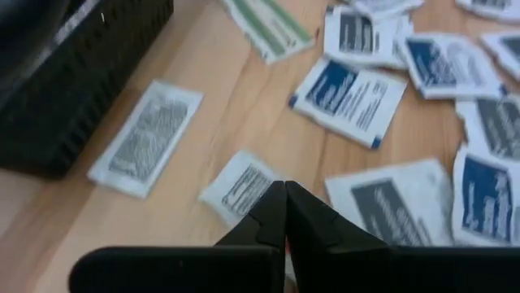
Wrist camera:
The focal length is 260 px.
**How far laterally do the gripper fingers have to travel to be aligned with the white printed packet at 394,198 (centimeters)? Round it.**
Maybe 5 centimetres to the right.

